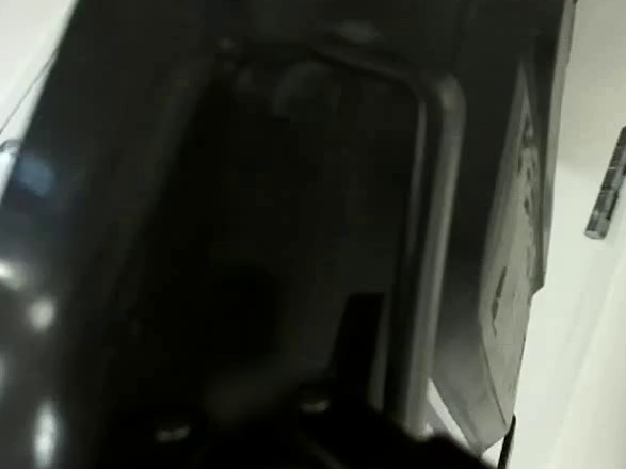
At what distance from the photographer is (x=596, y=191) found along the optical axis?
914mm

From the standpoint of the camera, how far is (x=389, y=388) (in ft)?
0.475

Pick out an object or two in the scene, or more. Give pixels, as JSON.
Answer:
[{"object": "lid", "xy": [273, 168]}]

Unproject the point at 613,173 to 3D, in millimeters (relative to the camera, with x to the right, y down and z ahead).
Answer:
(341, -70, 849)

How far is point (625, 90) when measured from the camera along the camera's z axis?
96.9 cm

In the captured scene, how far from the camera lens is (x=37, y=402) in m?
0.122

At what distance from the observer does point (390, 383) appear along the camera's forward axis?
0.145 metres

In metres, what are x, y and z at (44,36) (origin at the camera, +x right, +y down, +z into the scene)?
(-0.866, -0.653, 2.780)

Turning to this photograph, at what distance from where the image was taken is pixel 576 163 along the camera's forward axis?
40.36 inches

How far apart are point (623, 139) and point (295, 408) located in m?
0.842

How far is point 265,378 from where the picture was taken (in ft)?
0.463

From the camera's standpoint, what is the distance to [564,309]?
869 millimetres
